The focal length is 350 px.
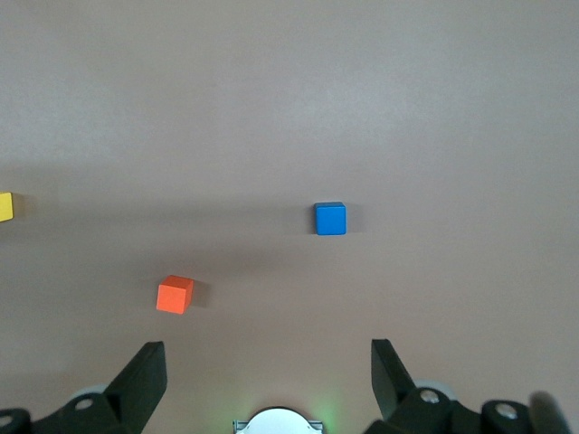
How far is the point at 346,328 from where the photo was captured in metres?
0.684

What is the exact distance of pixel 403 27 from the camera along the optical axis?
0.574 metres

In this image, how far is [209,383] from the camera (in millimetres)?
715

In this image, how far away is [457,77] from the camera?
23.12 inches

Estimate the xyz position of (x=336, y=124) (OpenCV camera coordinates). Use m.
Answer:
(0.077, -0.164, 0.609)

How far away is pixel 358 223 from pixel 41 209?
1.948 feet

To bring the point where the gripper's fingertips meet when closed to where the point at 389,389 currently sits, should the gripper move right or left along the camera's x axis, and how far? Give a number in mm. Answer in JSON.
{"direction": "right", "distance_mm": 45}

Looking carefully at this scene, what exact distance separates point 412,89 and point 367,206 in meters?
0.214

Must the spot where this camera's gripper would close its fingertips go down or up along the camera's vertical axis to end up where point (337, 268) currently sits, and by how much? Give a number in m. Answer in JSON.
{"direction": "down", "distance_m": 0.034}

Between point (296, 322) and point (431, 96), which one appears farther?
point (296, 322)

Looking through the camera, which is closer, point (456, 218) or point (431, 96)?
point (431, 96)

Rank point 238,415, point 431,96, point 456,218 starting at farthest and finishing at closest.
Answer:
point 238,415 → point 456,218 → point 431,96

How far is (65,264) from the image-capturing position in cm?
67.2

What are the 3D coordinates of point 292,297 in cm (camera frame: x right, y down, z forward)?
(0.2, 15.3, 67.3)

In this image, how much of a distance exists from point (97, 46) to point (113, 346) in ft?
1.857

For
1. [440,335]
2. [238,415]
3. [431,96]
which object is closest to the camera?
[431,96]

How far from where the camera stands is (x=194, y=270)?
2.190ft

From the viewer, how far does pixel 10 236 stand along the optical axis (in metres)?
0.663

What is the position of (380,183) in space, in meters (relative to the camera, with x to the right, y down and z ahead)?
(0.159, -0.062, 0.627)

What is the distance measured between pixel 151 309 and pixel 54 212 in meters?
0.257

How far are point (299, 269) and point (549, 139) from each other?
0.496 m

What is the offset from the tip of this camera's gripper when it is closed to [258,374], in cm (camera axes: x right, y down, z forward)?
(-5.7, 25.8, 54.5)

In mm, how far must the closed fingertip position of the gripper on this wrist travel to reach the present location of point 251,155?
494

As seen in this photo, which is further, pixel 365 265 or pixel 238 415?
pixel 238 415

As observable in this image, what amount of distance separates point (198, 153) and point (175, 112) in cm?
7.9

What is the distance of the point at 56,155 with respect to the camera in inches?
24.81

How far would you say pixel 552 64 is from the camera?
0.579m
